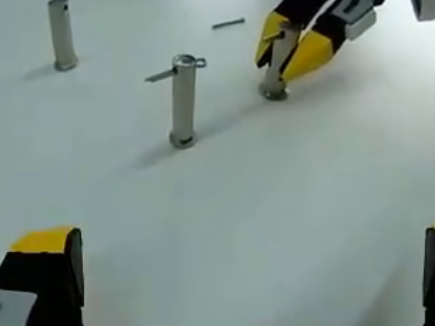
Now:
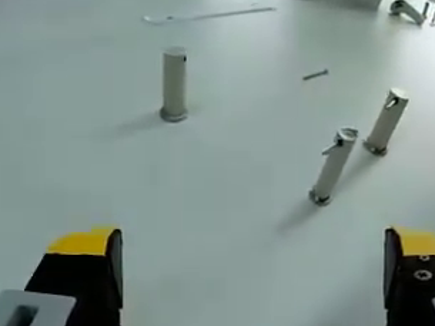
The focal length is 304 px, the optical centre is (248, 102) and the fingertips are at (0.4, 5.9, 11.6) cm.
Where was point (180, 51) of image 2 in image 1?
[62, 0]
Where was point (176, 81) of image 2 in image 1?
[61, 31]
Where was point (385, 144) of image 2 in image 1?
[283, 88]
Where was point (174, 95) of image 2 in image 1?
[61, 45]
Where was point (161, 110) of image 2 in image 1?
[56, 60]
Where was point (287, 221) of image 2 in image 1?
[140, 161]
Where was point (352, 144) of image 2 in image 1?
[194, 71]
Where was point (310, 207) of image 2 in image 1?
[168, 148]
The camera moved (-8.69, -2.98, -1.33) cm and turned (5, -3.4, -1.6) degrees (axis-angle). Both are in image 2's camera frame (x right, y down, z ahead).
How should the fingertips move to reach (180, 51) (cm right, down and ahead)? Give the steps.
In image 1: (62, 0)
Lens distortion: too large to triangulate
Estimated depth ≈ 24.4 cm
Right of the camera = (x - centre x) · depth / focal length = (180 - 248) · 24.4 / 304 = -5.5 cm
Down from the camera = (y - centre y) · depth / focal length = (51 - 102) · 24.4 / 304 = -4.1 cm
Offset = (right, down, depth) - fingertips = (-5.5, -4.1, 24.4) - (0.4, 5.9, 11.6) = (-5.9, -10.0, 12.8) cm
Would the fingertips close on that exact spot? no
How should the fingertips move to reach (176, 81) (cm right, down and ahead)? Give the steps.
In image 1: (61, 31)
Lens distortion: too large to triangulate
Estimated depth ≈ 25.2 cm
Right of the camera = (x - centre x) · depth / focal length = (176 - 248) · 25.2 / 304 = -6.0 cm
Down from the camera = (y - centre y) · depth / focal length = (81 - 102) · 25.2 / 304 = -1.7 cm
Offset = (right, down, depth) - fingertips = (-6.0, -1.7, 25.2) - (0.4, 5.9, 11.6) = (-6.4, -7.6, 13.6) cm
Would the fingertips close on that exact spot? no
